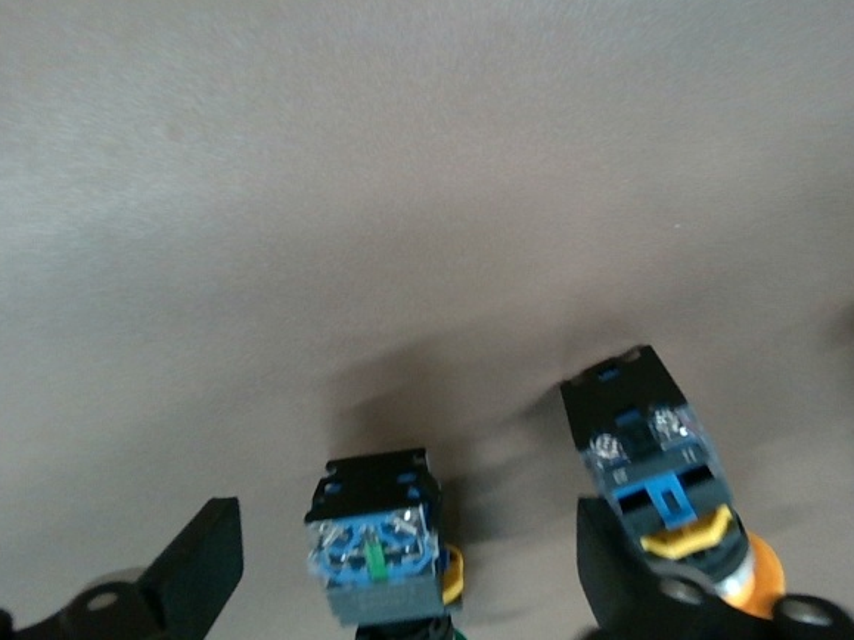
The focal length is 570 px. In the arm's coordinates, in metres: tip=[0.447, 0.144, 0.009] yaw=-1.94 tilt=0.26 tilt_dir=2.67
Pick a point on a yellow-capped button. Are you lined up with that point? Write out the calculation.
Yellow-capped button: at (375, 552)
Going straight down, the gripper lands at: (412, 508)
Gap right in the picture ≈ -0.010 m
Gap up in the picture ≈ -0.006 m
Picture right, in the arm's axes = (cos(yaw), sin(yaw)) = (cos(-1.94), sin(-1.94)) = (-0.361, -0.933)
Picture up, in the arm's axes = (-sin(yaw), cos(yaw)) = (0.933, -0.361)
Move = gap right · picture right + gap up · picture up = -0.010 · (-0.361, -0.933) + (-0.006) · (0.933, -0.361) = (-0.002, 0.011) m
Target = tip + move = (0.447, 0.144) + (-0.002, 0.011) = (0.445, 0.155) m
Length of the move = √((-0.002)² + 0.011²) = 0.011 m
Lined up (within 0.02 m)? 0.011 < 0.02, so yes
